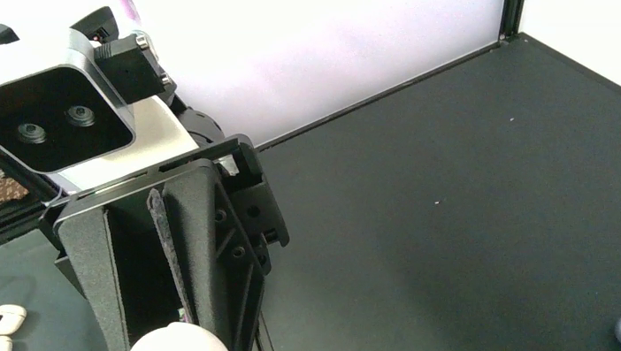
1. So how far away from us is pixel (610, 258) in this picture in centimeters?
47.5 cm.
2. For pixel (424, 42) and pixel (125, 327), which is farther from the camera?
Pixel (424, 42).
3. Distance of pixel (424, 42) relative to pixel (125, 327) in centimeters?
83.1 cm.
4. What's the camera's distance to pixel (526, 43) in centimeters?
79.4 cm.
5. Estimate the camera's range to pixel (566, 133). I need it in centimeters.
62.0 cm.
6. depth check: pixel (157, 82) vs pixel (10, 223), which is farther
Pixel (10, 223).
